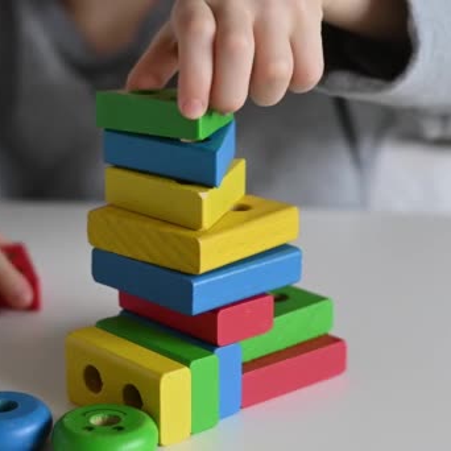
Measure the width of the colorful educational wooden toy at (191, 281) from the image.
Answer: Best guess: 9.3 cm.
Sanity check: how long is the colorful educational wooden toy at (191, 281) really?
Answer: Approximately 13.1 cm.
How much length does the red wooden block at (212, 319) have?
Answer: 5.9 cm end to end.
